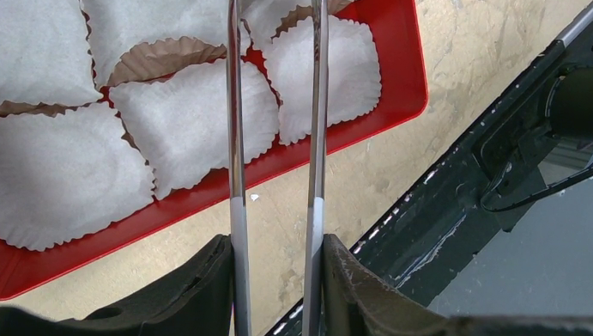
(1) The black rail near x=461, y=193 or the point at x=566, y=288, farther from camera?
Solution: point at x=566, y=288
(2) how far is it the black rail near x=461, y=193 to the point at x=91, y=138
In centimetres, please. Leave out the unit.
Solution: 29.7
(3) Say which is more distant from the camera: the point at x=358, y=177 or the point at x=152, y=82.
Solution: point at x=358, y=177
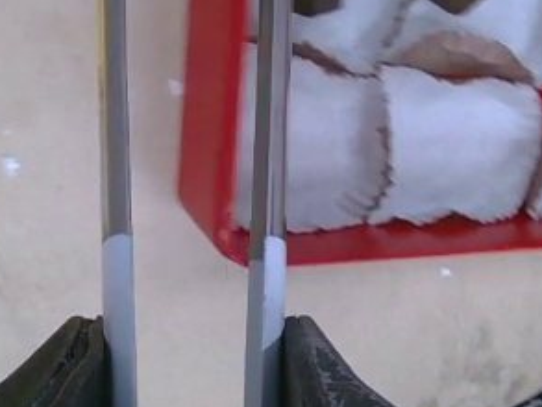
(4) how far is it the point at x=184, y=361 to the point at x=6, y=274
In centimetres, please. Leave out the unit.
Solution: 8.9
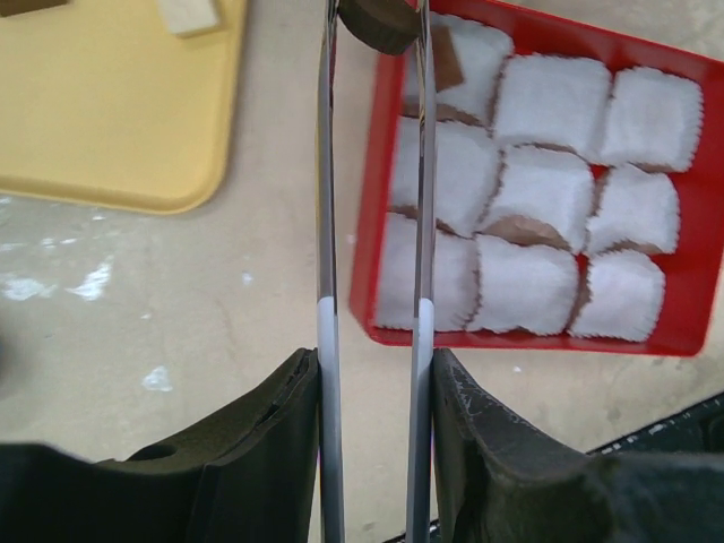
(5) how far is it the dark brown chocolate near x=378, y=23 to the point at x=585, y=493
In centimetres, please. Leave out the unit.
Solution: 14.9
